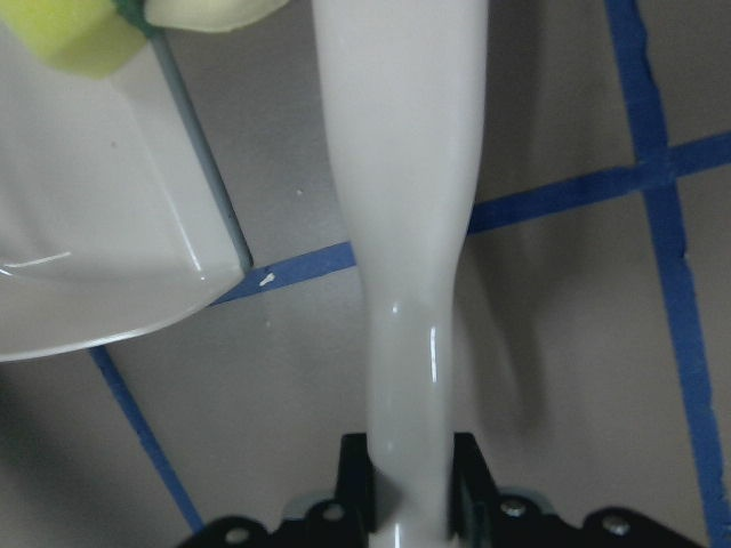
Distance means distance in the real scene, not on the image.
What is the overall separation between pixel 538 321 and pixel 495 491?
0.275 ft

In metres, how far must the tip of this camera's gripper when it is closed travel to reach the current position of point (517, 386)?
0.065

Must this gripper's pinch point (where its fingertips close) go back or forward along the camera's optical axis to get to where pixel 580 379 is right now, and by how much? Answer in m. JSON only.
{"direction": "forward", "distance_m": 0.037}

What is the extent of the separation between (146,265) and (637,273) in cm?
18.5

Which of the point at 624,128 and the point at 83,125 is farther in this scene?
the point at 83,125

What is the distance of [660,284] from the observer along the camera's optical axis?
17.7 cm

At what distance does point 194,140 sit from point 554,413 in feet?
0.559

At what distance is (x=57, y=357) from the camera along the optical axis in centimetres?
25.2

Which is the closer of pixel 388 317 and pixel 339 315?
pixel 388 317

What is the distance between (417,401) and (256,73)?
0.121 metres

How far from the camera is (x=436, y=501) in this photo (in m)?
0.132

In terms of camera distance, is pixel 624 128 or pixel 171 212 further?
pixel 171 212

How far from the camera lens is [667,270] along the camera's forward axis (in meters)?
0.175

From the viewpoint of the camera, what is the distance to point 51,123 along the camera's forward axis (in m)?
0.202

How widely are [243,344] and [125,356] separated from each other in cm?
6.2

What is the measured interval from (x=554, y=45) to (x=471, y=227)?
61mm

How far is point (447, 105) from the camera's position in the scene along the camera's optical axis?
118 mm

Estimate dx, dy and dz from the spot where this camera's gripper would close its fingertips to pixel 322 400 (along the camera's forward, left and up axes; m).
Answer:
(0.067, 0.031, 0.005)

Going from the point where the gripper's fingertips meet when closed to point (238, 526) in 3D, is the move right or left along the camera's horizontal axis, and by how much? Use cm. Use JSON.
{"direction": "left", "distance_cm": 3.8}

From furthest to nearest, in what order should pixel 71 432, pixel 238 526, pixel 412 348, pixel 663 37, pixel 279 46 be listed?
pixel 71 432
pixel 279 46
pixel 663 37
pixel 412 348
pixel 238 526

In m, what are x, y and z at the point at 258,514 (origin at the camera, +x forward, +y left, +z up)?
(0.263, 0.054, -0.119)

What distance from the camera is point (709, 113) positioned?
0.155 m

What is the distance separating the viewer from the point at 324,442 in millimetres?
236

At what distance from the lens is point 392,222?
0.124 meters

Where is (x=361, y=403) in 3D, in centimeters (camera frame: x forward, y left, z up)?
(22.3, 0.2, -5.4)

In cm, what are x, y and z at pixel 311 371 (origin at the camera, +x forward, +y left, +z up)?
(22.3, 2.3, -4.0)

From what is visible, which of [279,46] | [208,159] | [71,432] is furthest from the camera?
[71,432]
